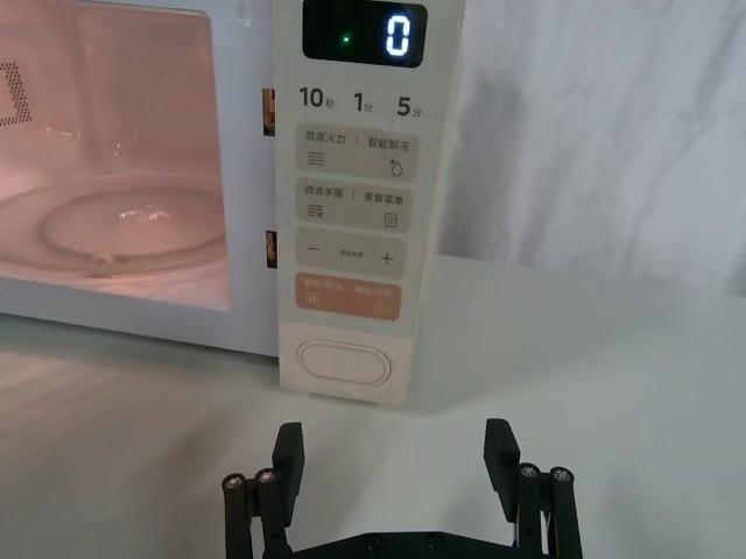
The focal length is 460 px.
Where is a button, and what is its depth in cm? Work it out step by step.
Pixel: (342, 365)
Edges: (296, 355), (390, 369)
Apparent size = sqrt((390 - 296)**2 + (369 - 355)**2) = 95 px
Real size ~ 5.8 cm
Distance = focal length * real size / apparent size = 460 * 5.8 / 95 = 28.1 cm
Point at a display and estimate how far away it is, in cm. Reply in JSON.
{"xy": [396, 35], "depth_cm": 19.3}
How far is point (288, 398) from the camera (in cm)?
30.4
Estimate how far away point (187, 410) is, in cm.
28.7
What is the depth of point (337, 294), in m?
0.26
